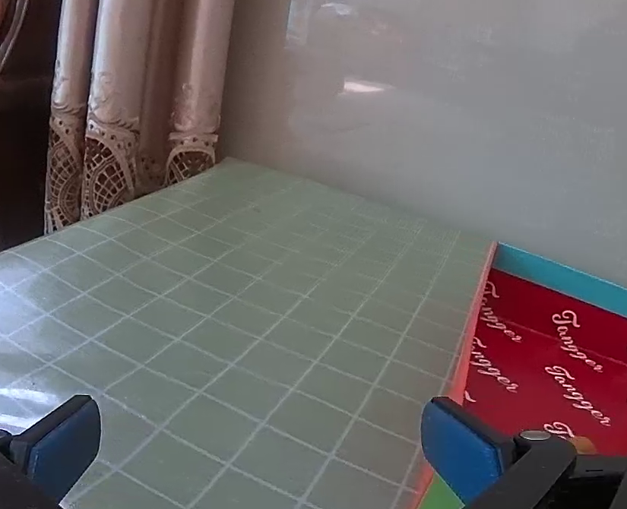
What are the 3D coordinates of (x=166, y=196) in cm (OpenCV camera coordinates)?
(-13.7, -5.5, 51.8)

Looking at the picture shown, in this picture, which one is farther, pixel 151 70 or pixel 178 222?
pixel 151 70

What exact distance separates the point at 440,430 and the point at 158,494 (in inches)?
5.52

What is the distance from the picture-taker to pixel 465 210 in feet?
2.100

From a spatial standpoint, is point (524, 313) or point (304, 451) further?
point (524, 313)

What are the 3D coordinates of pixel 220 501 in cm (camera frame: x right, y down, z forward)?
(-3.7, 10.2, 21.7)

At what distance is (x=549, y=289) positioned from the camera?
40.4 cm

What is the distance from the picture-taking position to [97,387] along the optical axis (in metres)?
0.263

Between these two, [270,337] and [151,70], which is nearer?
[270,337]

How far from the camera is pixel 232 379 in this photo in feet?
0.965

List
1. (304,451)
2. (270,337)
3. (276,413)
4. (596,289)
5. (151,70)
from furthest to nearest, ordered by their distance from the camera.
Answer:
(151,70) → (596,289) → (270,337) → (276,413) → (304,451)

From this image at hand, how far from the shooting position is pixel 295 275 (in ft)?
1.391

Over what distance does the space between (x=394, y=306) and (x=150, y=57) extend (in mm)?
424

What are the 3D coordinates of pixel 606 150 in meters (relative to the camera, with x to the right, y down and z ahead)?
(0.323, -0.115, 0.558)

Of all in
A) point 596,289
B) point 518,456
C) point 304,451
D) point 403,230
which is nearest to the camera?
point 518,456

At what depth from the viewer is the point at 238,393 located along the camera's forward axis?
0.939ft

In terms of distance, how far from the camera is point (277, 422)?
0.892 feet

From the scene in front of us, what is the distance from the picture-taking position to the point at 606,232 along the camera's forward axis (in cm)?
57.9

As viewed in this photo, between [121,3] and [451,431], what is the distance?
1.952 feet

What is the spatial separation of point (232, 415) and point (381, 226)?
32.5 centimetres

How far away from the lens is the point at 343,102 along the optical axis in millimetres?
664

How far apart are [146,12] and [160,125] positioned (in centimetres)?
14.6

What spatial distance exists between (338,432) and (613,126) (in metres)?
0.475
